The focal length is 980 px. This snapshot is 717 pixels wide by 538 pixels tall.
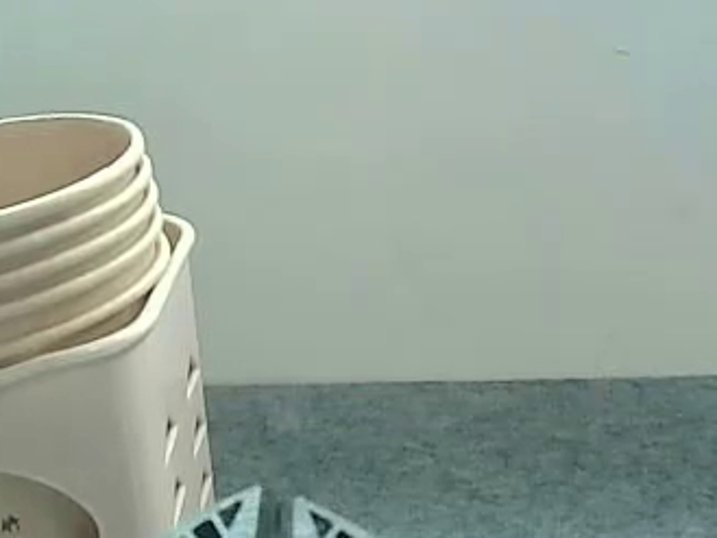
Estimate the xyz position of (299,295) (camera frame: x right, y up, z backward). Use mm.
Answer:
(-28, -13, -471)

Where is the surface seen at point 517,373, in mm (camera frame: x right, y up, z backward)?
(78, -51, -481)

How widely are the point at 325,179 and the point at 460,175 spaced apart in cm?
6.1

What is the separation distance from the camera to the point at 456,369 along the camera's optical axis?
0.482m

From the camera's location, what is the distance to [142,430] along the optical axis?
0.631ft

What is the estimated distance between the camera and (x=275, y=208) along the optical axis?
45.5 cm

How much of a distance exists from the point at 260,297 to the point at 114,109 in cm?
10.9

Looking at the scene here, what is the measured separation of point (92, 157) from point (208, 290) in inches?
10.04

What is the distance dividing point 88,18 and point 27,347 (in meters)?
0.280

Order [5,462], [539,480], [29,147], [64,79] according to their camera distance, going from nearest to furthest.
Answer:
[5,462] → [29,147] → [539,480] → [64,79]

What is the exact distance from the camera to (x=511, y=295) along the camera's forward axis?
466 mm

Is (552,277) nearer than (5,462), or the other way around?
(5,462)

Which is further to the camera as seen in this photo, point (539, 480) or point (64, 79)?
point (64, 79)

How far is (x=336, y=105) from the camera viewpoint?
1.428ft

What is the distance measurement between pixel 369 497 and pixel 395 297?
110mm

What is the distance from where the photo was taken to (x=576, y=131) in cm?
43.4

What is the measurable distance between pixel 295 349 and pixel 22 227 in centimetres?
31.4

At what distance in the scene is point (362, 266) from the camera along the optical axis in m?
0.464

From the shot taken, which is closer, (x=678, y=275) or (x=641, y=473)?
(x=641, y=473)

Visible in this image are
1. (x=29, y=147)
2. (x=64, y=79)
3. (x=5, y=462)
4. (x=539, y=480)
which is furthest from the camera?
(x=64, y=79)

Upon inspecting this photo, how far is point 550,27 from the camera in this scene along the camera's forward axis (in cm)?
41.8

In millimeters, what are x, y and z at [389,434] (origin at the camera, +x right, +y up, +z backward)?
(14, -75, -440)

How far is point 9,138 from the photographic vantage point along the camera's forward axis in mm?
230
